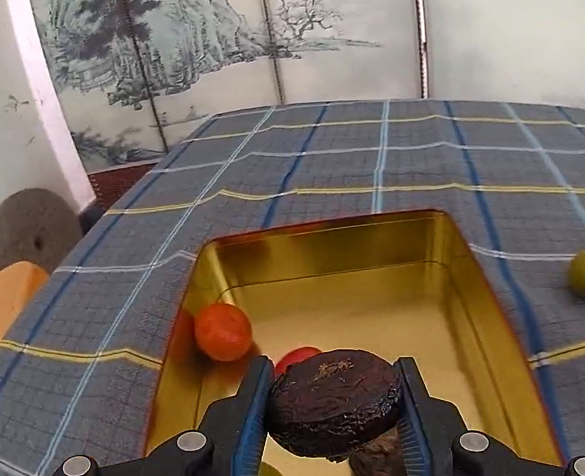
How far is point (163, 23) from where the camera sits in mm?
1132

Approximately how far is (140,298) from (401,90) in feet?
2.880

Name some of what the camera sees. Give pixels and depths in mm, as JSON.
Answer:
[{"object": "gold-lined red toffee tin", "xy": [495, 343], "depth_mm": 184}, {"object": "dark brown wrinkled fruit", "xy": [334, 401], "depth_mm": 93}, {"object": "orange fruit", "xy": [222, 332], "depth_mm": 230}]

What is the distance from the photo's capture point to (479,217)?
1.049 feet

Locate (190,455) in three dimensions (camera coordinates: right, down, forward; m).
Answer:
(-0.022, 0.043, 0.068)

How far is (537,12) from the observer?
0.687 metres

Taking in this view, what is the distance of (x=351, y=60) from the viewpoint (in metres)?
0.991

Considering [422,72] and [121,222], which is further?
[422,72]

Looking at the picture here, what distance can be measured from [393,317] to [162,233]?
0.847 feet

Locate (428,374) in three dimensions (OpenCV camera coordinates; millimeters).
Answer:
(79, 80, 209)

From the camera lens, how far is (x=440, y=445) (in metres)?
0.070

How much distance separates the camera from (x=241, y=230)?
1.215 ft

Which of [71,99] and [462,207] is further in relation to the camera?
[71,99]

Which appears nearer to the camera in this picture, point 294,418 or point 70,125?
point 294,418

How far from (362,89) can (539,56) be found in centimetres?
49.3

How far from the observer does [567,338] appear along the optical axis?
0.617ft

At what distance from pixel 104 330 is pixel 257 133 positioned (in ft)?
1.312

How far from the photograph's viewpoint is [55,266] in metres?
1.417
